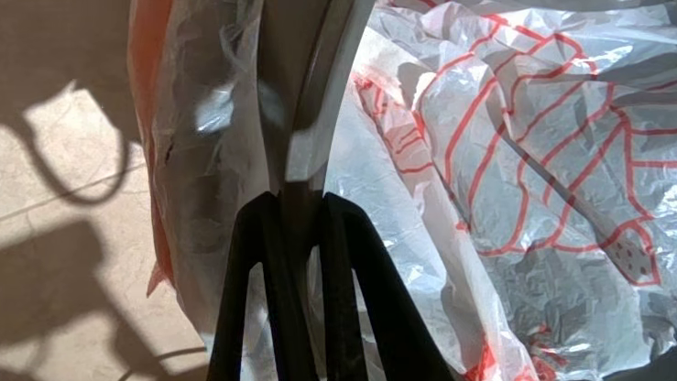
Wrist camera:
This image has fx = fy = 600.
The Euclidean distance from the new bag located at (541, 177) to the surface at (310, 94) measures 15.0 cm.
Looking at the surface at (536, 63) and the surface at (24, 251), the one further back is the surface at (24, 251).
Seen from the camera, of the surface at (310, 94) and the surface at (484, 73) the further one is the surface at (484, 73).
